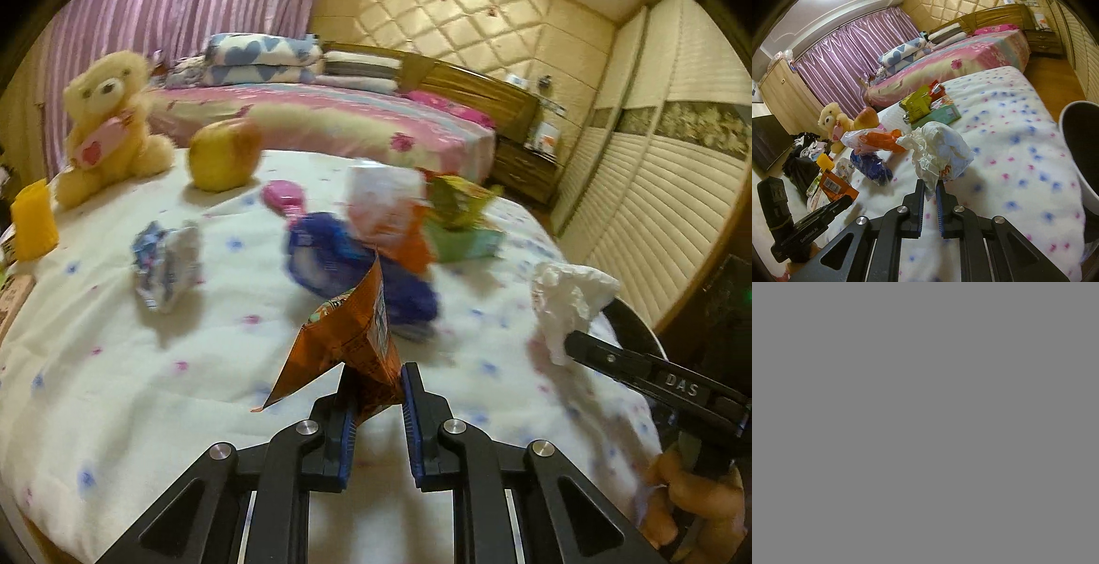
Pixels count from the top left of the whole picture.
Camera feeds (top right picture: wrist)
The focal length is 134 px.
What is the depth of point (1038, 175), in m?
0.10
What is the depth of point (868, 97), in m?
1.83
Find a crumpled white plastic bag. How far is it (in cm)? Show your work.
Location: (938, 150)
Edges: (914, 168), (964, 140)
Span in the image = sqrt((964 - 914)^2 + (168 - 140)^2) = 57 px
Physical span: about 5.1 cm
Distance from the camera = focal length * physical span / span in the image = 134 * 5.1 / 57 = 12.0 cm
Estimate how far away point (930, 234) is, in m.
0.12
